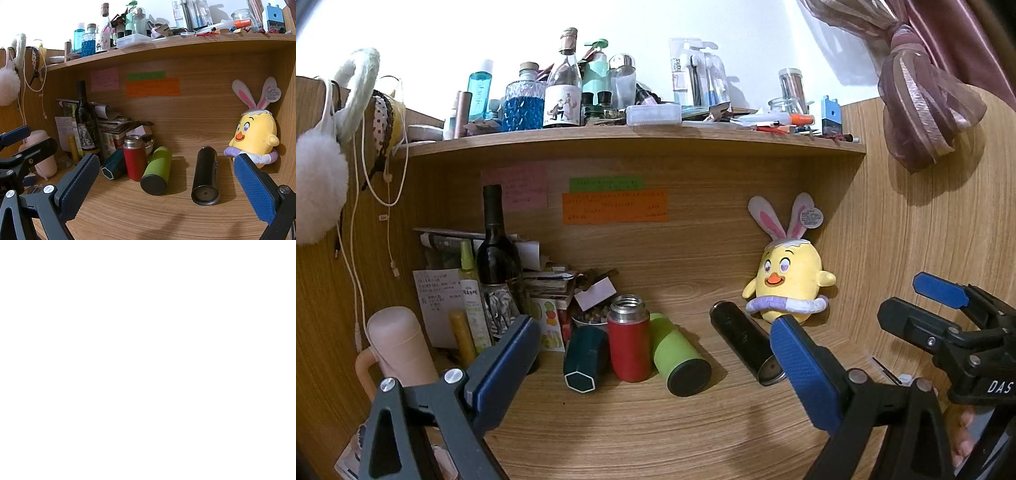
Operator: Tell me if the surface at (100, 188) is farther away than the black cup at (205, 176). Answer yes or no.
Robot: yes
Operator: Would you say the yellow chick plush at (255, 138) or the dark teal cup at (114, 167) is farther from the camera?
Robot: dark teal cup
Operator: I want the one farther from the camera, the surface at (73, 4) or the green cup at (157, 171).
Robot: surface at (73, 4)
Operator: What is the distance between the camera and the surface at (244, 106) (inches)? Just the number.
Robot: 18.3
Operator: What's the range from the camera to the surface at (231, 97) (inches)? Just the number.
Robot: 18.7
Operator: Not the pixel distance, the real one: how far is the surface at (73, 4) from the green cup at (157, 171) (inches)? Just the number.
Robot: 35.8
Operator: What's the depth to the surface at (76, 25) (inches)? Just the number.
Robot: 19.5
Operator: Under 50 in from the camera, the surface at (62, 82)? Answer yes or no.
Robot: yes
